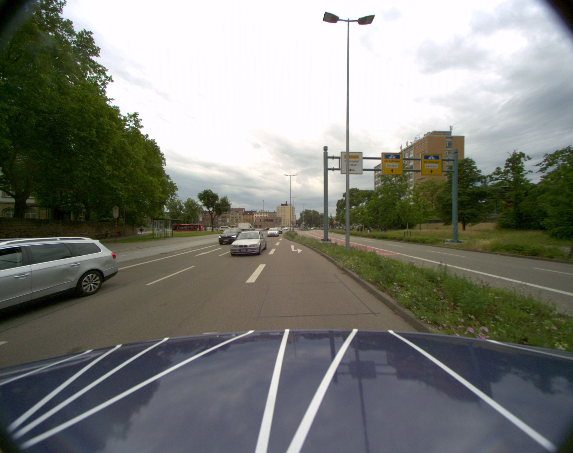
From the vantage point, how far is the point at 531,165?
82.4ft

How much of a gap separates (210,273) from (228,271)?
73 centimetres

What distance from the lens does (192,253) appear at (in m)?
14.5

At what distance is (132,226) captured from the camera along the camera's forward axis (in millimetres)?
42053

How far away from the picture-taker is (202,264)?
9840mm

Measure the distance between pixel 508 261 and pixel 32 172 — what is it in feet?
113

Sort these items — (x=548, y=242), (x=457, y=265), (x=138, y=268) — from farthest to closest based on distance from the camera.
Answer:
(x=548, y=242) > (x=138, y=268) > (x=457, y=265)

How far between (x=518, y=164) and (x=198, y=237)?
45.1 m

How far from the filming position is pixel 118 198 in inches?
815

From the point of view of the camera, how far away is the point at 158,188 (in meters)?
22.9

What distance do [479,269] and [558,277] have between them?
195 cm

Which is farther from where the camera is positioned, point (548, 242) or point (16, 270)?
point (548, 242)

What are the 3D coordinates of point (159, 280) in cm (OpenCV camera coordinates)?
(-452, 180, 708)

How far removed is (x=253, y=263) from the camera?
962 cm

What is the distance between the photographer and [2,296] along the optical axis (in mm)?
3538

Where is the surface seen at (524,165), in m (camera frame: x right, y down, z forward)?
(31.49, -8.36, 26.75)

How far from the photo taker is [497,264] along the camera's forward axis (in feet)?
30.2

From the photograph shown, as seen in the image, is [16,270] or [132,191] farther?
[132,191]

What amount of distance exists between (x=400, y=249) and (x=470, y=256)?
13.6 ft

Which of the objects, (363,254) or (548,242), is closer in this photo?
(363,254)

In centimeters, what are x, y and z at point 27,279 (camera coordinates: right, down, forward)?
(-504, 99, 389)

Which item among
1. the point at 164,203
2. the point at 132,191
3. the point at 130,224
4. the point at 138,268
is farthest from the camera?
the point at 130,224

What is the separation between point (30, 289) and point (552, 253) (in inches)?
749
